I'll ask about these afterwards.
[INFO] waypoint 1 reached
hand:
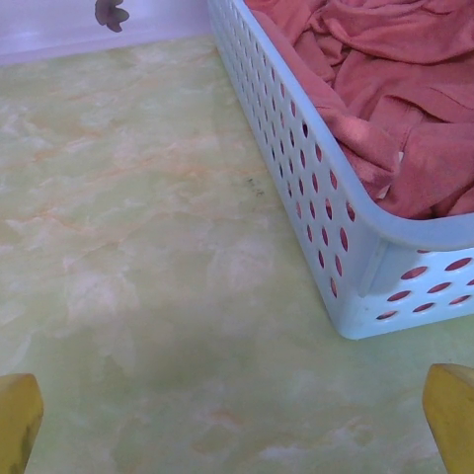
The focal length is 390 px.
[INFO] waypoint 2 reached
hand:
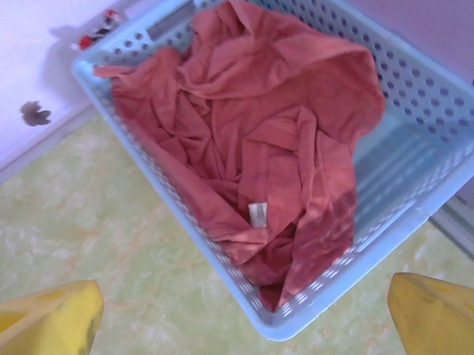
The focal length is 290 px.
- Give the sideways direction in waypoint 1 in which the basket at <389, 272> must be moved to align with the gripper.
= left
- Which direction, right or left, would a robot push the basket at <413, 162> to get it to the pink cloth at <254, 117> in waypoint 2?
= left
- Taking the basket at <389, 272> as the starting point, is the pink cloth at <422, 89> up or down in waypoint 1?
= up
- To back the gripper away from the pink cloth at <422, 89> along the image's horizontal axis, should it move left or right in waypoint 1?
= left
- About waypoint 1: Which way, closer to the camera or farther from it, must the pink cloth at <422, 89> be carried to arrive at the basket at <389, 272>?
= closer
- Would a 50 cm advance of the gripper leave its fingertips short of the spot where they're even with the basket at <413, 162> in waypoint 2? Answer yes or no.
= No.
